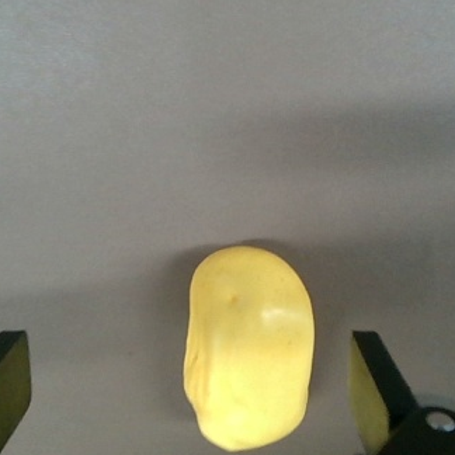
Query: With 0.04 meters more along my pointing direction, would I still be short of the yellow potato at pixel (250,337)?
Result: yes
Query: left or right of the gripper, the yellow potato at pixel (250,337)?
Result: That's right.
